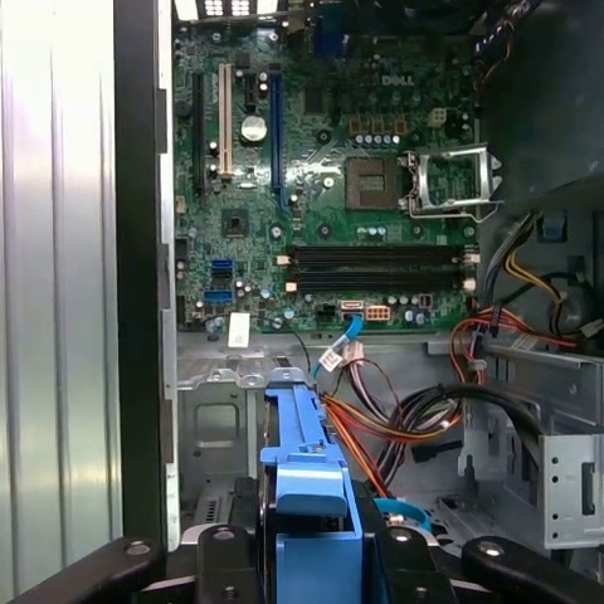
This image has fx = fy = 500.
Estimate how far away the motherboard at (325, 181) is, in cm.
40.1
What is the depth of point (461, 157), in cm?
40.2
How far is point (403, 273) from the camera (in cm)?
39.6
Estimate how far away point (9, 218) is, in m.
0.404
